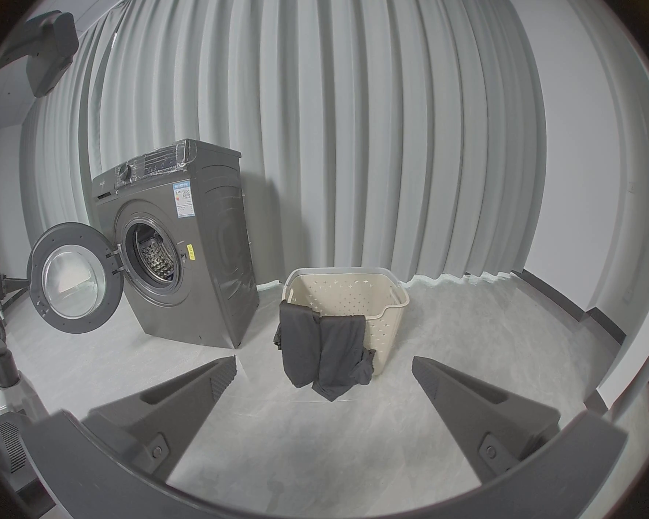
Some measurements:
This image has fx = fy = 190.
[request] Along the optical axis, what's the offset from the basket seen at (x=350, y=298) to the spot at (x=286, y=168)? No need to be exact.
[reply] ~21cm
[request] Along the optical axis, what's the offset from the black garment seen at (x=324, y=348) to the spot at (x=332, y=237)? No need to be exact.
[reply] ~66cm
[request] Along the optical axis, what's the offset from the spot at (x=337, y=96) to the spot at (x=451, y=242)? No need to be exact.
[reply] ~38cm
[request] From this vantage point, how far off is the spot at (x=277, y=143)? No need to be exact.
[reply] ~90cm
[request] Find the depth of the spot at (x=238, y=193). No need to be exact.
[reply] ~81cm
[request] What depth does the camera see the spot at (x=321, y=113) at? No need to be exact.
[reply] ~84cm
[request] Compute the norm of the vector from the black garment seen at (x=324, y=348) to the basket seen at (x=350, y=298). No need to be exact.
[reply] ~29cm
